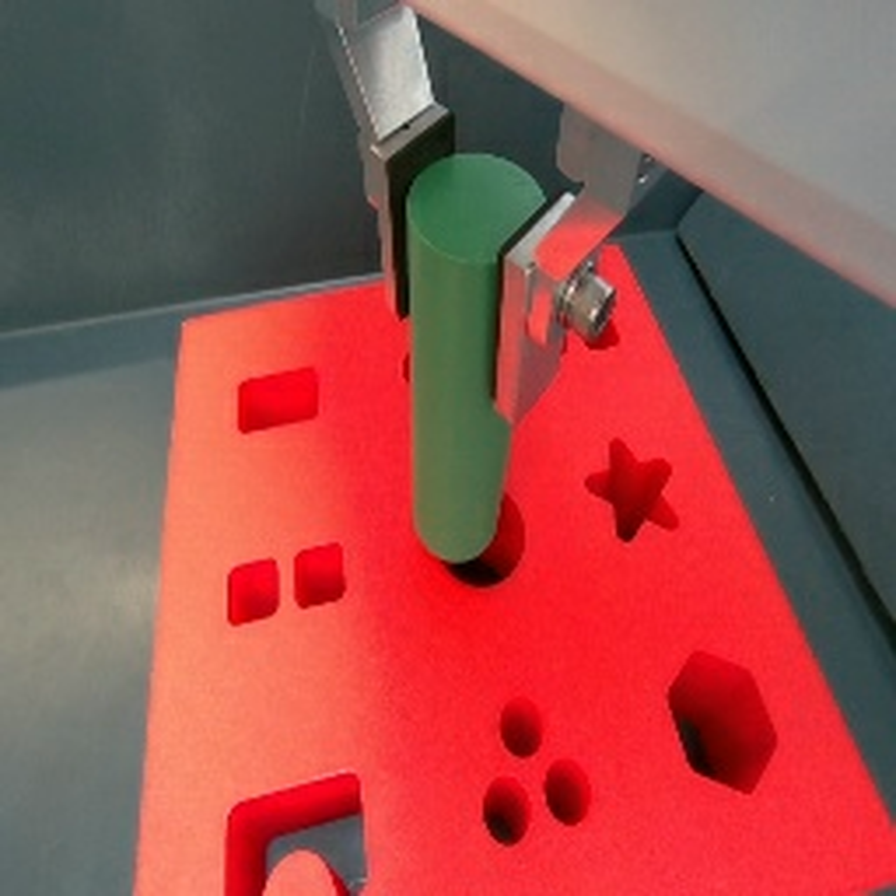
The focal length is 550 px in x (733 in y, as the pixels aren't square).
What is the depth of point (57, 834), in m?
0.21
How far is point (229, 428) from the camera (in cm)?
23.6
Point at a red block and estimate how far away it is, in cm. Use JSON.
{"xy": [624, 691], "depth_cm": 18.7}
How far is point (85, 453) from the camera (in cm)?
29.1
